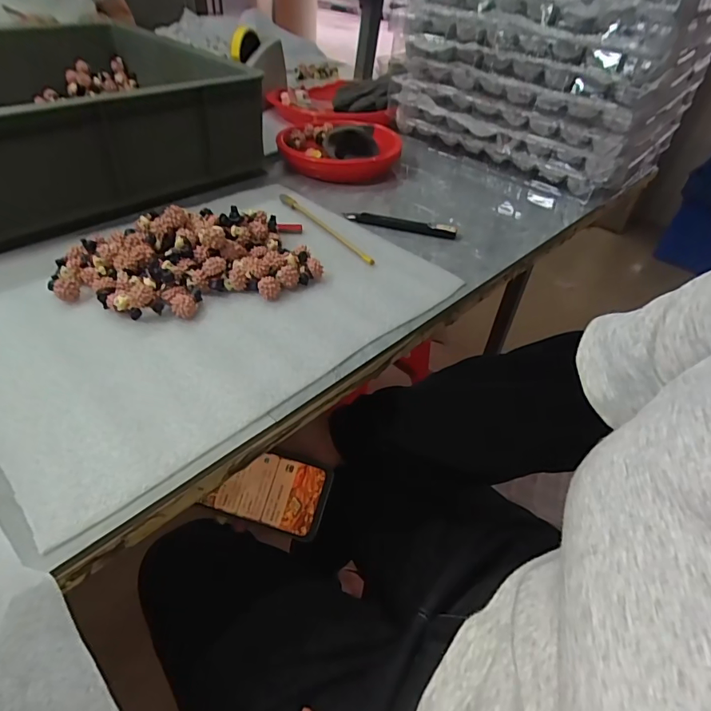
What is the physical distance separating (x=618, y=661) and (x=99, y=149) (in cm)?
59.5

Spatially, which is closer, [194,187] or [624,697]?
[624,697]

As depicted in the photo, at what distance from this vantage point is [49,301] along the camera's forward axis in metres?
0.413

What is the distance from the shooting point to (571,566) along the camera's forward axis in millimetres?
206

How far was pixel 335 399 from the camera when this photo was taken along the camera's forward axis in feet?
1.220

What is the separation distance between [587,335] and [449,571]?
0.232m

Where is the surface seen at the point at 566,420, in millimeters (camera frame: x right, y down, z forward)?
(156, 48, 334)

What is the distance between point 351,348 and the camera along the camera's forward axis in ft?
1.277

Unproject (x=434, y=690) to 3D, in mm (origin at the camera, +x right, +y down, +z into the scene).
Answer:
(48, 204, 276)

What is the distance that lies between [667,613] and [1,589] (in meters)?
0.284

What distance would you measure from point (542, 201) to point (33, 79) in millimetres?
828

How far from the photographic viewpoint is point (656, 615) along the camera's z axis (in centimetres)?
15.8

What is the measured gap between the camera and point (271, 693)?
0.337m

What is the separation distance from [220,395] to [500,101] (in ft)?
1.993

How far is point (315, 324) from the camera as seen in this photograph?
40.9cm

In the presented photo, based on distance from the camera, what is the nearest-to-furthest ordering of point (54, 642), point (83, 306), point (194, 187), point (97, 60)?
1. point (54, 642)
2. point (83, 306)
3. point (194, 187)
4. point (97, 60)

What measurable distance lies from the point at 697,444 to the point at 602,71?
1.842ft

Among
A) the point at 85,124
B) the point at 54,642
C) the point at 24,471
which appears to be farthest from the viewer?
the point at 85,124

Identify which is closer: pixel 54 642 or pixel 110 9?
pixel 54 642

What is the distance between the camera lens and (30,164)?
457mm

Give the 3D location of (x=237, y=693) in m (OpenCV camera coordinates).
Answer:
(-0.091, 0.260, 0.348)

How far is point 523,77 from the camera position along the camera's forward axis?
0.622m

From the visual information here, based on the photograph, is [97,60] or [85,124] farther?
[97,60]
